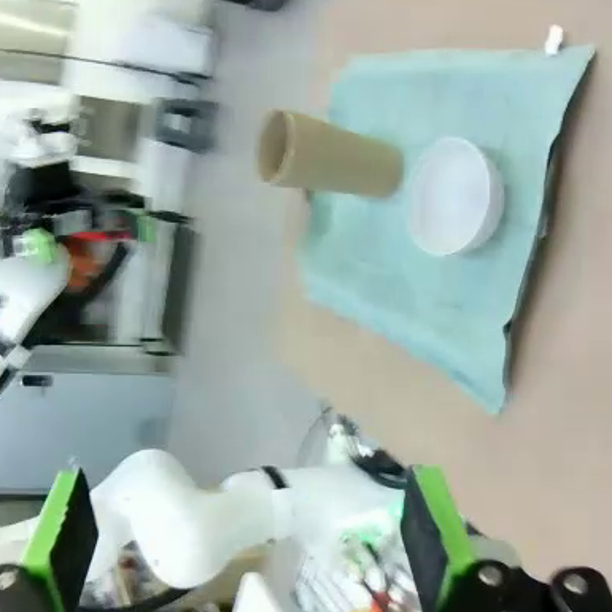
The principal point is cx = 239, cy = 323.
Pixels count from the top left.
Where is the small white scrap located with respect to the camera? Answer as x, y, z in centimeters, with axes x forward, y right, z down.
[42.3, 28.6, -26.0]
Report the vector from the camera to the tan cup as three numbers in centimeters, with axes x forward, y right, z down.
[58.7, 7.2, -17.9]
